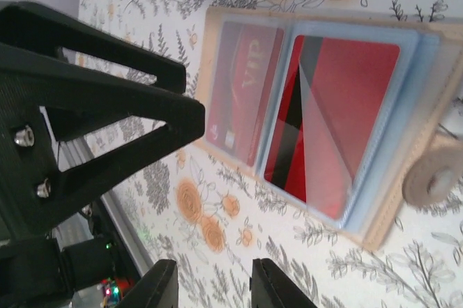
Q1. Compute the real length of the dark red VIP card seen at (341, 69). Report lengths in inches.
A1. 3.3

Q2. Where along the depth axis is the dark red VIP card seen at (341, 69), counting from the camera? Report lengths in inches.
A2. 5.6

